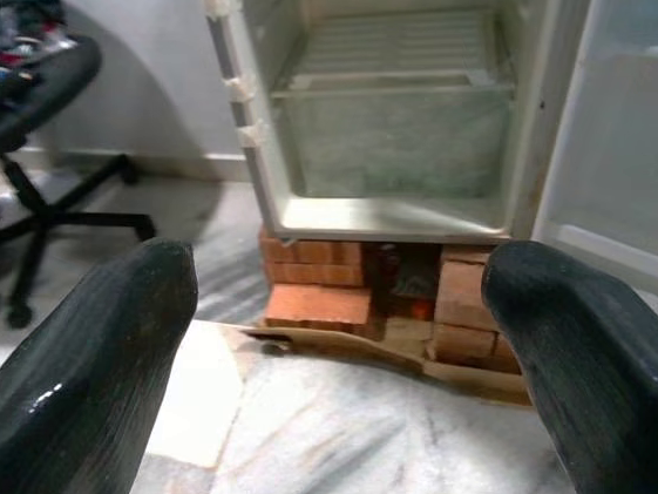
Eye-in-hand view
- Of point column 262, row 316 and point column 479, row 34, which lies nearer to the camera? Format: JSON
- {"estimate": "point column 479, row 34"}
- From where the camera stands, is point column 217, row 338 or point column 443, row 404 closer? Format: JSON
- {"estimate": "point column 443, row 404"}
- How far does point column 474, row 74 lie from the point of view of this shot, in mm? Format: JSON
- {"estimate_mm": 670}
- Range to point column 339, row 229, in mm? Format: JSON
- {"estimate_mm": 825}
